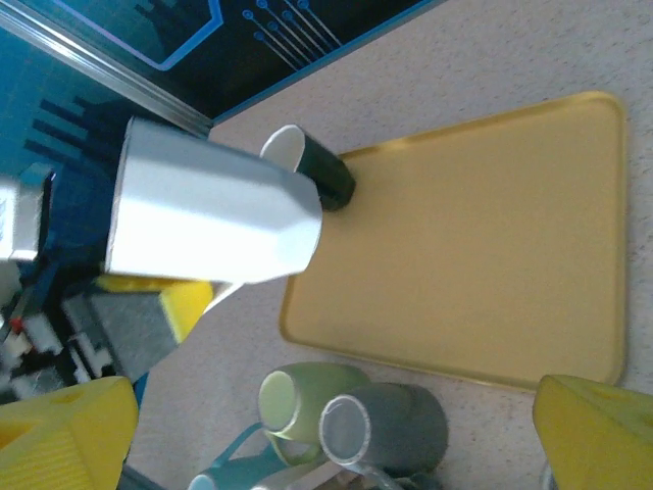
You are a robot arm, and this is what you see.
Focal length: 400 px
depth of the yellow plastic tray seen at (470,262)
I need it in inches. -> 15.4 inches
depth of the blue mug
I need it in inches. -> 16.3 inches
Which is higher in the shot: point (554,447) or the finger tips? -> the finger tips
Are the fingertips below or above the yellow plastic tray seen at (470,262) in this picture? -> below
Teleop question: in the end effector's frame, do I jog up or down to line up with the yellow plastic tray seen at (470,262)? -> down
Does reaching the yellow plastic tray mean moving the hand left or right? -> right
